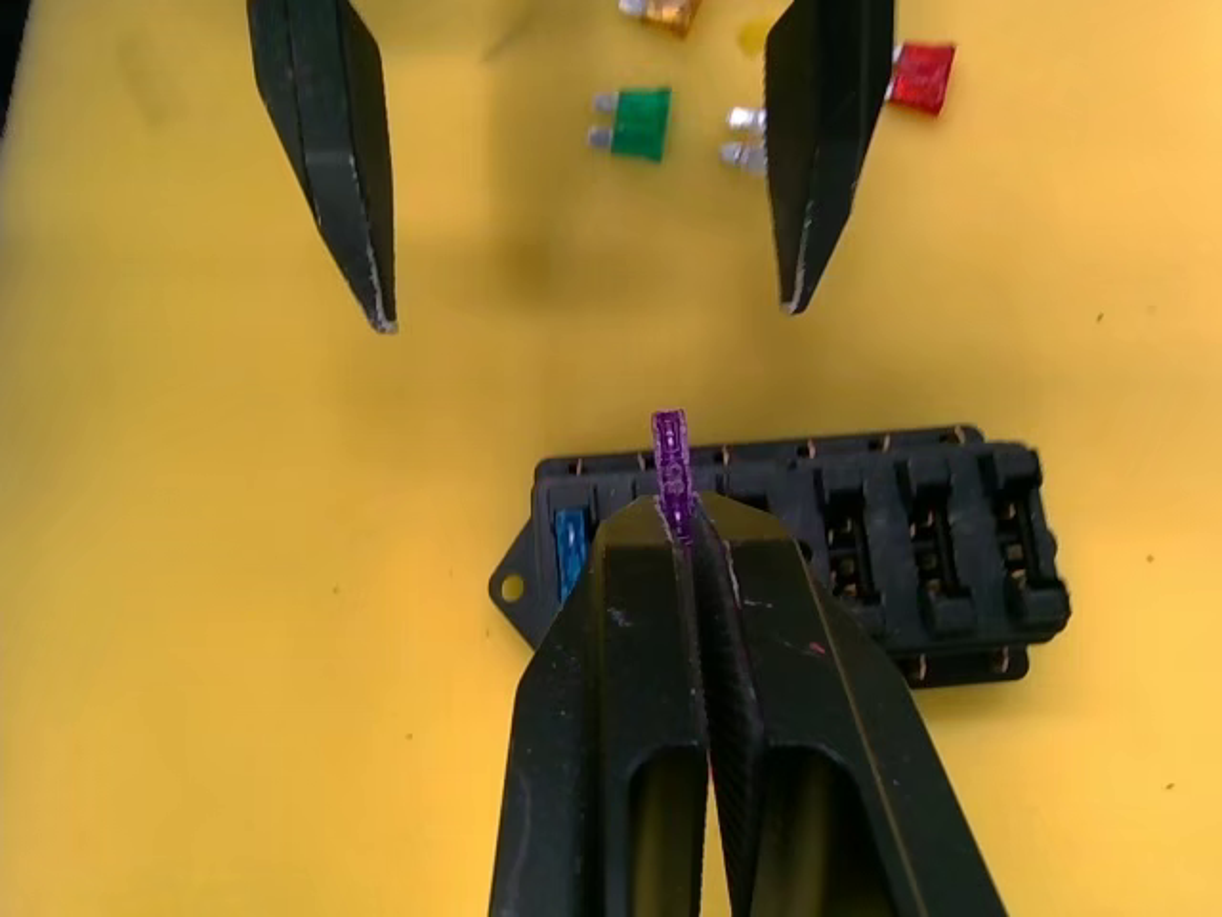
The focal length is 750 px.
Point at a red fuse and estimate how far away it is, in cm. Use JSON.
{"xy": [923, 65], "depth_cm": 17.9}
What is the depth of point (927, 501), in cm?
13.1
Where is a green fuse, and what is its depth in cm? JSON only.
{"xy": [642, 109], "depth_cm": 17.4}
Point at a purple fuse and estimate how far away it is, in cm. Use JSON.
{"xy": [673, 459], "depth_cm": 10.5}
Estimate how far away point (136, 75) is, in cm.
17.4
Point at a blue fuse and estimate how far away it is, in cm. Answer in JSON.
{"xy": [569, 520], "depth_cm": 12.5}
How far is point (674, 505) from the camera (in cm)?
9.7
